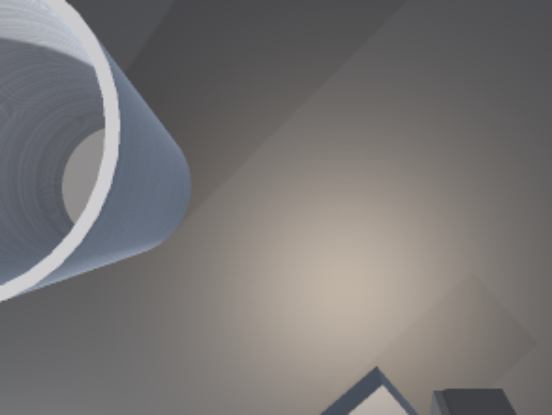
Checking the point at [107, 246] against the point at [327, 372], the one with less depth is the point at [107, 246].
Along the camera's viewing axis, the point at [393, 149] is 223 millimetres out.
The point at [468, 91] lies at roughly 221 millimetres from the camera.
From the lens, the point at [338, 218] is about 223 millimetres away.
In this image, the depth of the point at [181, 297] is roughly 227 millimetres.
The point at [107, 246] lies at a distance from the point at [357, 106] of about 113 millimetres.
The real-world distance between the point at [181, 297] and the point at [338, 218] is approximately 64 millimetres.
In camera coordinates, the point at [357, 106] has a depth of 225 millimetres.
